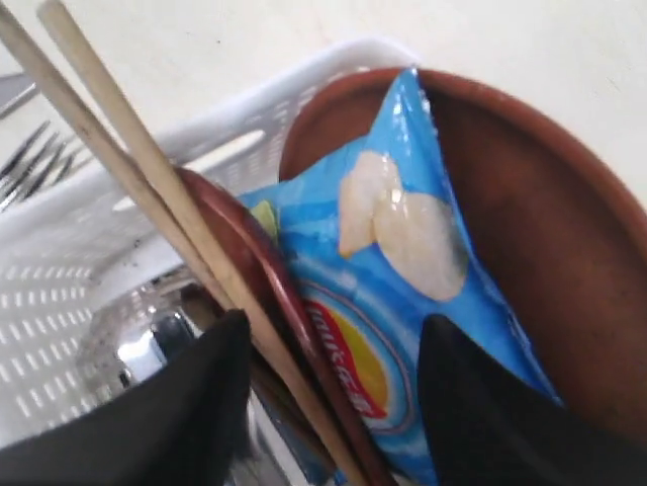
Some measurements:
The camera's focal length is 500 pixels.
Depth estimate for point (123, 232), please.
about 18.8 cm
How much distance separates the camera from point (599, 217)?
about 10.8 cm
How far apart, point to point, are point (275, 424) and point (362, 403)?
about 2.8 cm
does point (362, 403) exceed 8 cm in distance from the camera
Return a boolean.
true
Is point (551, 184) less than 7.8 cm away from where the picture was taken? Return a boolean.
false
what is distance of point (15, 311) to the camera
about 14.7 cm
